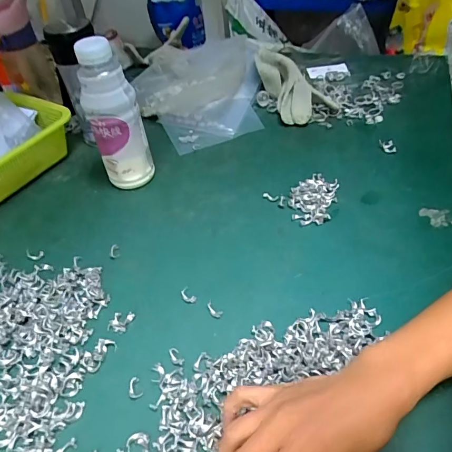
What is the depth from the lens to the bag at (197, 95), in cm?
73.0
